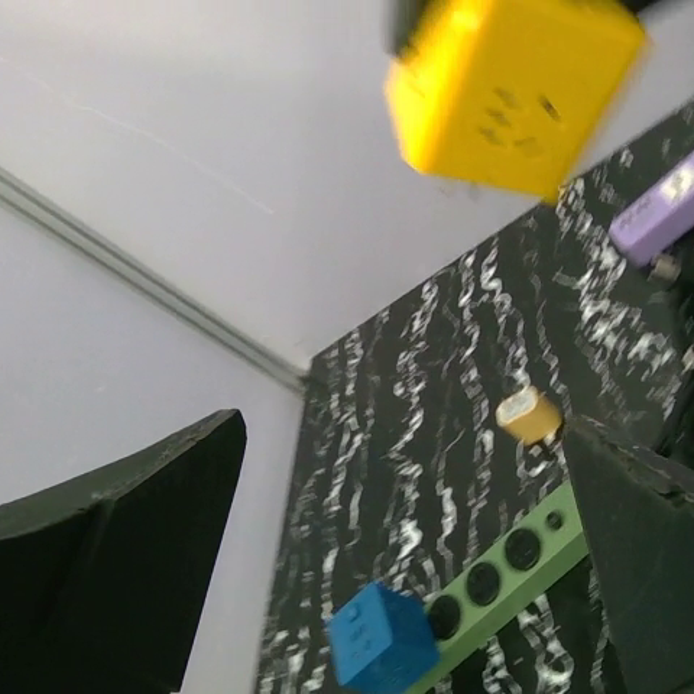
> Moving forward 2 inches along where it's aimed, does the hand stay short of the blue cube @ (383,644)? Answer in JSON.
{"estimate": false}
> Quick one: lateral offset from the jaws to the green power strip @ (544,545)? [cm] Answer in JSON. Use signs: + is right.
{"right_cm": 10.8}
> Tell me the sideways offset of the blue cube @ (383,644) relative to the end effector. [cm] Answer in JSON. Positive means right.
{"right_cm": -1.8}
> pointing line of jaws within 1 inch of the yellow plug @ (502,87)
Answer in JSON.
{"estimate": false}
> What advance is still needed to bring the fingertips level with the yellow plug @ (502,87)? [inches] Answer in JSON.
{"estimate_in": 3.3}
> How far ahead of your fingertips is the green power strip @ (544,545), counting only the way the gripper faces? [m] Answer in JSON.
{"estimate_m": 0.091}
